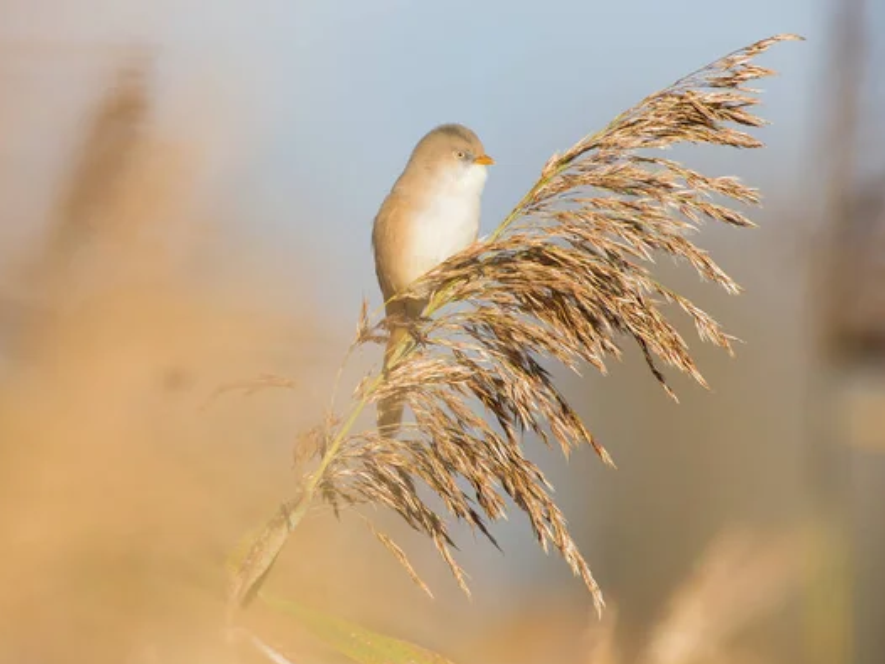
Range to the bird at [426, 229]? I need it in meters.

Maybe 0.727 m.

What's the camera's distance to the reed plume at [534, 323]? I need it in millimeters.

656 mm from the camera.

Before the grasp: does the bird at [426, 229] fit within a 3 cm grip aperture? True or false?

False.

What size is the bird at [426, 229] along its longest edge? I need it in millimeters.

Estimated 147 mm.

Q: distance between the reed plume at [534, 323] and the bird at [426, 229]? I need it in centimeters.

Straight line: 9.5 cm.

